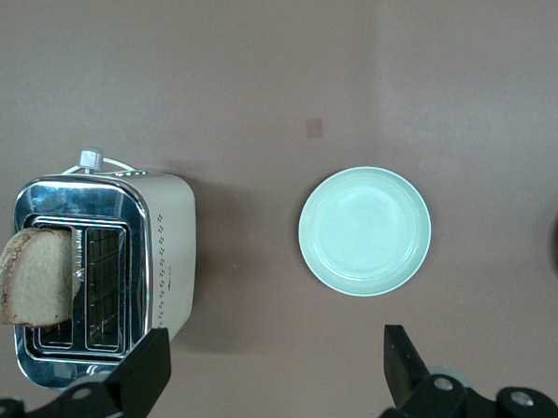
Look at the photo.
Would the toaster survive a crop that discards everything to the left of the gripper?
no

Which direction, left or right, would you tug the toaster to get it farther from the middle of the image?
left

